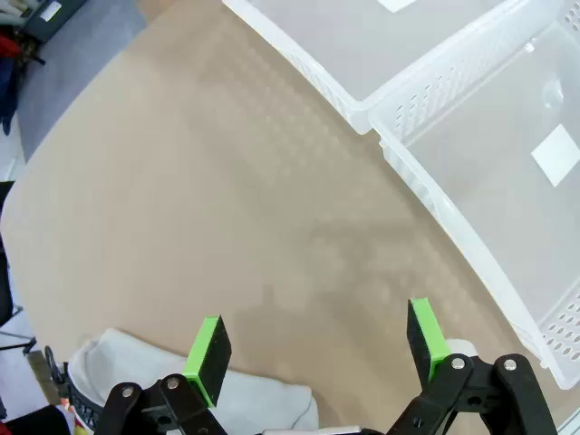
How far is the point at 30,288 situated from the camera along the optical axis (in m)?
0.32

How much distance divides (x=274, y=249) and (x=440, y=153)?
0.491 feet

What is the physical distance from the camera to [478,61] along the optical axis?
0.20 m

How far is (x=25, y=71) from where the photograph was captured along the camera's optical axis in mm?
1750

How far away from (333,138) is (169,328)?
8.44 inches

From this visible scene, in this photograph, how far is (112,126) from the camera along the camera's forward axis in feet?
1.00

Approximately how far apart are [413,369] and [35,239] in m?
0.43

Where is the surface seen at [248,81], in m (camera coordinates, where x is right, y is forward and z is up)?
(-0.038, 0.274, 0.127)

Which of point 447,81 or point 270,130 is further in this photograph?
point 270,130

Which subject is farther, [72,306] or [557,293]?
[72,306]

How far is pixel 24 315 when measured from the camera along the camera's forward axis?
138.5cm

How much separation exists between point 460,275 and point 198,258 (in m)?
0.21

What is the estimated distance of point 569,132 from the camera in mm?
207

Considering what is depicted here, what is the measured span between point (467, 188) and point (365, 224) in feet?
0.28

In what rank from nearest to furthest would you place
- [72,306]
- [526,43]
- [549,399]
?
1. [549,399]
2. [526,43]
3. [72,306]

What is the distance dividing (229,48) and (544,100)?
297 millimetres

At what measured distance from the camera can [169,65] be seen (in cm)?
29.6

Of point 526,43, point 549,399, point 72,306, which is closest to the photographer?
point 549,399

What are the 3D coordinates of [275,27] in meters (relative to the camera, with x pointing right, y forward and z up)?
(-0.011, 0.194, 0.131)

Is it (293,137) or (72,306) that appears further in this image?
(72,306)

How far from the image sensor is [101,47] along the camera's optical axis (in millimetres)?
1553

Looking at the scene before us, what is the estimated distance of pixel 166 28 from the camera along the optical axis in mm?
304

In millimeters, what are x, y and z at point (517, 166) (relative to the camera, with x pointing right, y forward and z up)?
(180, 217, 45)
